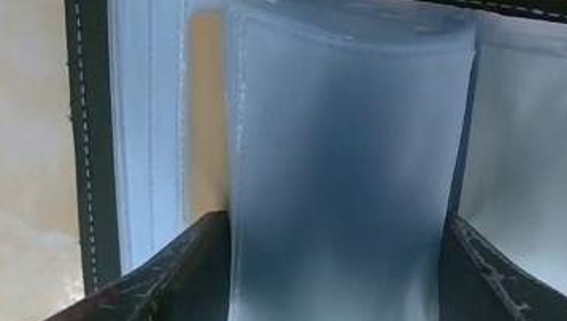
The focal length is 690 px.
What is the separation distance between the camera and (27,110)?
0.549 feet

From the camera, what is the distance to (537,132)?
0.135 meters

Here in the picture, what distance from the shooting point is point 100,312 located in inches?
3.69

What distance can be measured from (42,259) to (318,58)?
0.340 ft

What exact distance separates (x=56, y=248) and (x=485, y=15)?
120mm

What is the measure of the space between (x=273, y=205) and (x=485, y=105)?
1.86 inches

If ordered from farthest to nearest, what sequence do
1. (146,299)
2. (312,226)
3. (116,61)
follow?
(116,61) > (312,226) > (146,299)

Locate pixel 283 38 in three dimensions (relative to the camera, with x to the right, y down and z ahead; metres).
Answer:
(0.000, -0.021, 0.119)

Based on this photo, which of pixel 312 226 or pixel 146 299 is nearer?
pixel 146 299

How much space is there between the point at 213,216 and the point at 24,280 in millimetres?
74

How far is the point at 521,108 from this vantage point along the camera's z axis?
0.135 metres

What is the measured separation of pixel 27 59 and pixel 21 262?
0.180 feet

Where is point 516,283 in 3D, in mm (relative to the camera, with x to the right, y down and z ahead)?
(34, 18, 98)

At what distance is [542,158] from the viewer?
0.449ft

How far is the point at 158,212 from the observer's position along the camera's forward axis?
16.5 cm

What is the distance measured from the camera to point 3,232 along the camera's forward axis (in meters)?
0.183

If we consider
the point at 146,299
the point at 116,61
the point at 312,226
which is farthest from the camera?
the point at 116,61

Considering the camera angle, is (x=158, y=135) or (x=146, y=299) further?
(x=158, y=135)

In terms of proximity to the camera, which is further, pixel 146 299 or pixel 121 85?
pixel 121 85

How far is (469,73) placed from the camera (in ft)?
0.416

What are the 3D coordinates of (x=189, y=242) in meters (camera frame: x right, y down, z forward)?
(-0.016, 0.014, 0.123)

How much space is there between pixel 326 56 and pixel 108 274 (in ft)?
0.299

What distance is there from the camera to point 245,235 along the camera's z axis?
5.48 inches
